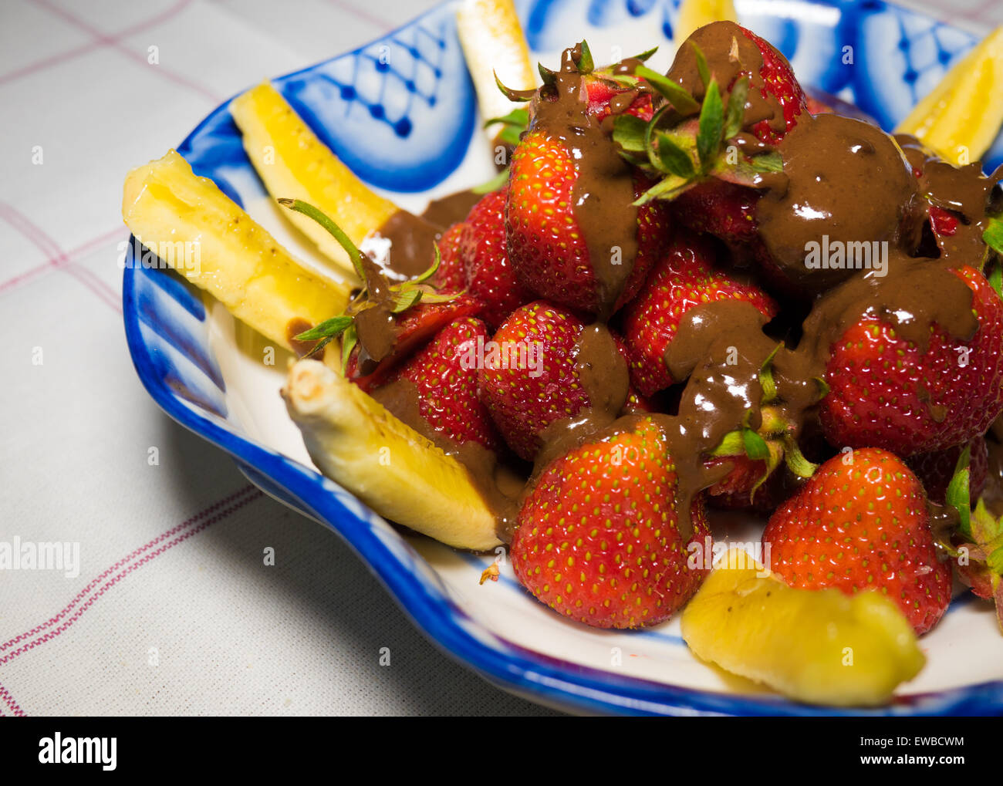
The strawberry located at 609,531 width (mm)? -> 35 millimeters
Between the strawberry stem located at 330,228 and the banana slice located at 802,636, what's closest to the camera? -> the banana slice
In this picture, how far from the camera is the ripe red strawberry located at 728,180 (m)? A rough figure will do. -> 0.24 meters
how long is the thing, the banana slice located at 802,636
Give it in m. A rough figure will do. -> 0.04 meters
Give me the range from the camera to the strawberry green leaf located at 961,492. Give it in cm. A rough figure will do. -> 25 centimeters
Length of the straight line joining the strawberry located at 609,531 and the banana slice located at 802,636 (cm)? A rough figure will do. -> 4 centimeters
